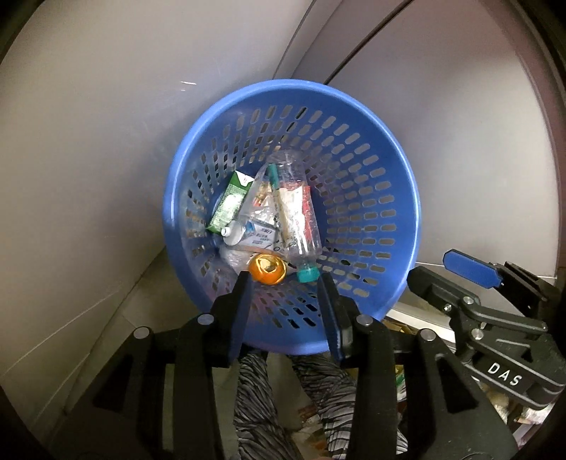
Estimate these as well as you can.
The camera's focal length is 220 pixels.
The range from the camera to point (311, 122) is 9.4 in.
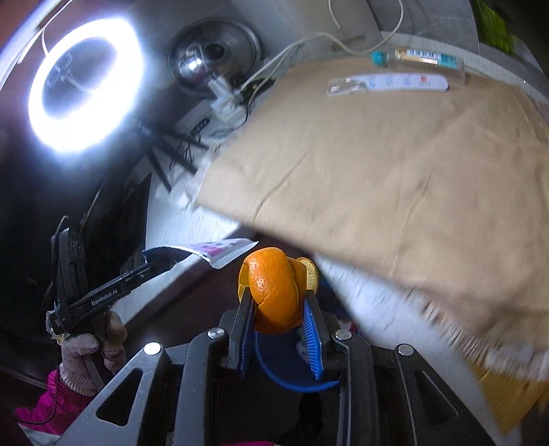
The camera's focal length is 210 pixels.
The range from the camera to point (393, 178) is 6.9 in.
